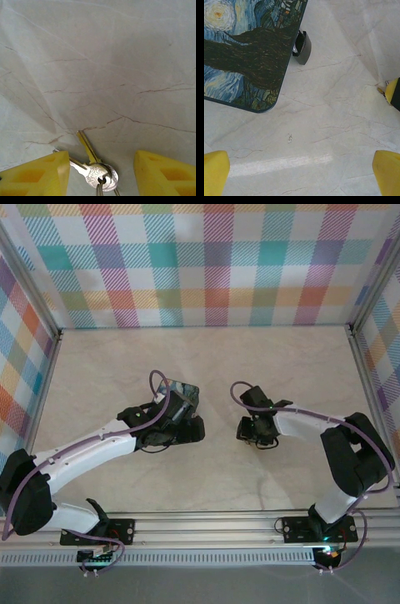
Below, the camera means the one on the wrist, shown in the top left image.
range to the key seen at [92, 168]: 0.096 m
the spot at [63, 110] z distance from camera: 0.095 m
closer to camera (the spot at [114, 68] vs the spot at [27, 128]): the spot at [114, 68]
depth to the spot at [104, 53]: 0.082 m
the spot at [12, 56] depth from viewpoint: 0.094 m
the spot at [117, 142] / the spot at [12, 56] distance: 0.079 m
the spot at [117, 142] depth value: 0.093 m
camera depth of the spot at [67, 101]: 0.093 m
